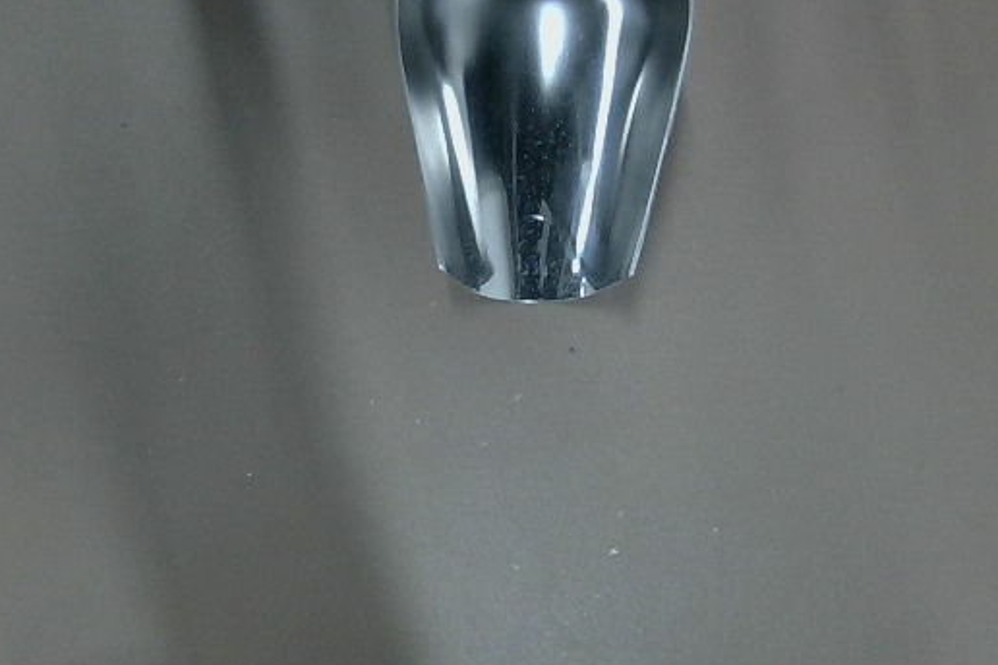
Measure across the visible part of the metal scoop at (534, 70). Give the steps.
True size ~ 9.1 cm
Opposite edges: (405, 70), (681, 70)
Apparent size = 681 - 405 = 276 px
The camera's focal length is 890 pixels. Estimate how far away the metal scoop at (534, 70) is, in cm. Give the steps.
Distance = focal length * true size / apparent size = 890 * 9.1 / 276 = 29.3 cm
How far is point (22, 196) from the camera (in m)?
0.33
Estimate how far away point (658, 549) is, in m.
0.34
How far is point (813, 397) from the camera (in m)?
0.34
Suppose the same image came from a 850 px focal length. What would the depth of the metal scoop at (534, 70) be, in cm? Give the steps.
Distance = focal length * true size / apparent size = 850 * 9.1 / 276 = 28.0 cm
